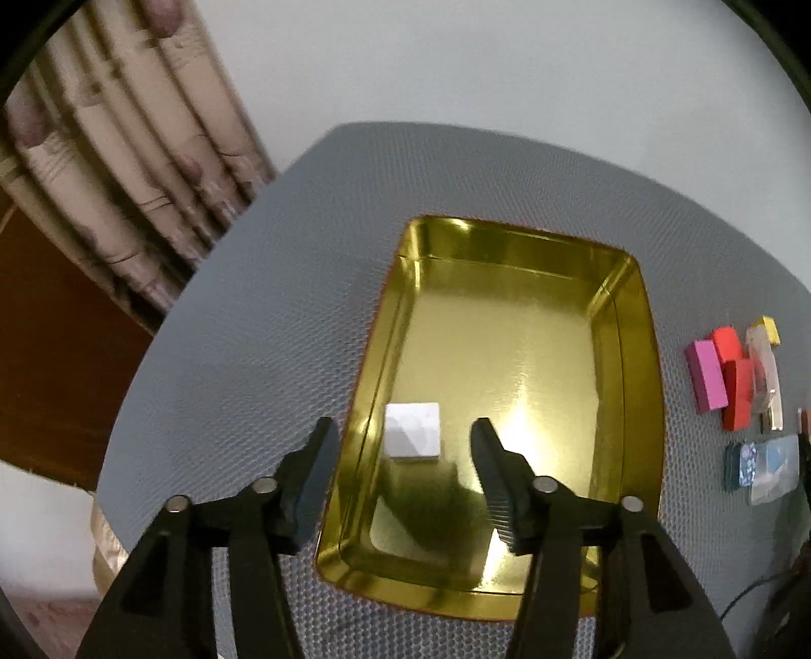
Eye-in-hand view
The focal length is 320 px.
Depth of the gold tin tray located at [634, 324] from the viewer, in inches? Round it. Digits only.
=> 6
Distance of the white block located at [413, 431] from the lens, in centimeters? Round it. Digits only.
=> 15
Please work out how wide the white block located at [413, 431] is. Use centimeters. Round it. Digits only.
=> 3
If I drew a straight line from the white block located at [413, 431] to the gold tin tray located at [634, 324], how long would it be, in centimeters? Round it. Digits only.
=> 15
